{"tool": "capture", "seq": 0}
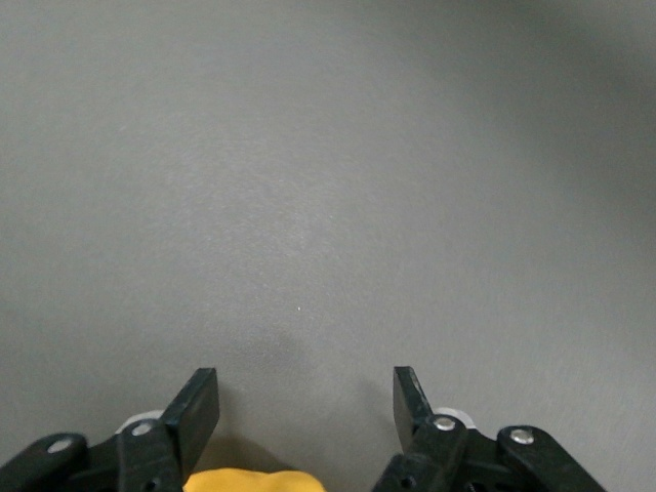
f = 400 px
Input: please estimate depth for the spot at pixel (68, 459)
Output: 0.098 m
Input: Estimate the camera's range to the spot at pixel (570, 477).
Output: 0.088 m
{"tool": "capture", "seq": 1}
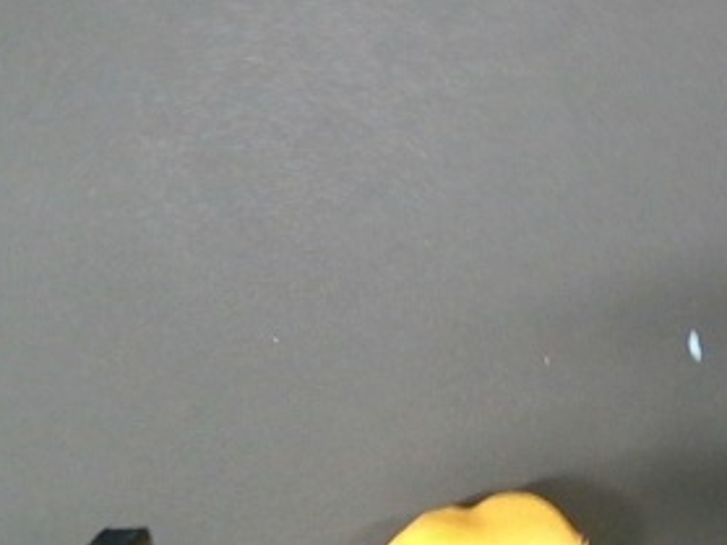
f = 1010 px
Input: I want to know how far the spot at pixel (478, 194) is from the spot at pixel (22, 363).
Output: 0.157 m
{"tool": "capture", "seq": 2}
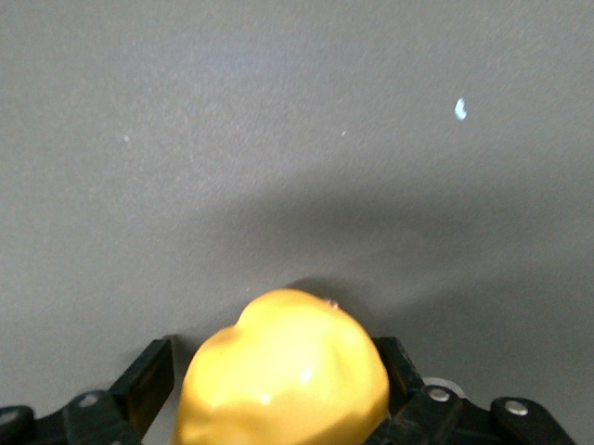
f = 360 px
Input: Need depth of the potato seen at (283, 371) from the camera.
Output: 0.113 m
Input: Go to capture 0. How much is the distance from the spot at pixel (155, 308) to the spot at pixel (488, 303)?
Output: 0.171 m
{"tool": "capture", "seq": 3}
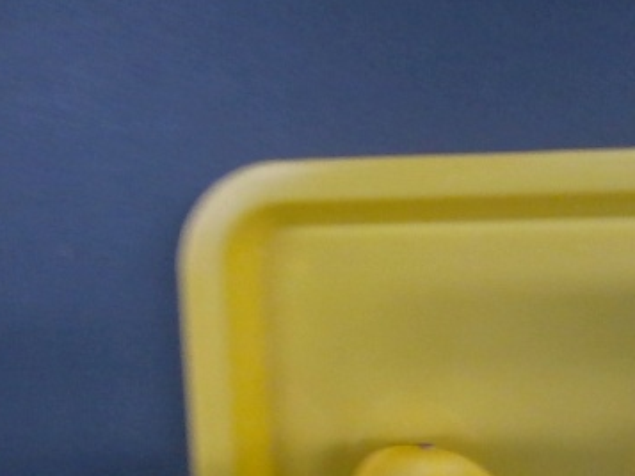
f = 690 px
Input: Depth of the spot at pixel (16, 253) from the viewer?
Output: 0.280 m
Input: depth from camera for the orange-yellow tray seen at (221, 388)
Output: 0.249 m
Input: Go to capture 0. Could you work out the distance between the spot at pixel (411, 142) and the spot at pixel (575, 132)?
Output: 0.108 m
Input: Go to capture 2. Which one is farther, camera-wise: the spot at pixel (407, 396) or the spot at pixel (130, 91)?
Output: The spot at pixel (130, 91)
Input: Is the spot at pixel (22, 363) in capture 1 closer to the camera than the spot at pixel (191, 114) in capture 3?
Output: No
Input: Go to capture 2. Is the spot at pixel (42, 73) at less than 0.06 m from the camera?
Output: No
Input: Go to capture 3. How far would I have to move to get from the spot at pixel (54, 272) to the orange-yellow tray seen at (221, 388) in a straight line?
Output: 0.088 m
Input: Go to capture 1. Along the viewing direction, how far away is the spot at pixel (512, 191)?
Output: 0.300 m
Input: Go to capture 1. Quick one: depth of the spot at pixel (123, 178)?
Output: 0.328 m
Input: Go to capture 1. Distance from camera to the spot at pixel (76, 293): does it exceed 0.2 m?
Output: Yes
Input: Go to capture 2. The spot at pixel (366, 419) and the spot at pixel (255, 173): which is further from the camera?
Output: The spot at pixel (255, 173)
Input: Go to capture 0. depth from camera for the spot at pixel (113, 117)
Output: 0.201 m
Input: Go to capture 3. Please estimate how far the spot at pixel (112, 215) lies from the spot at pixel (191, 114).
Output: 0.051 m
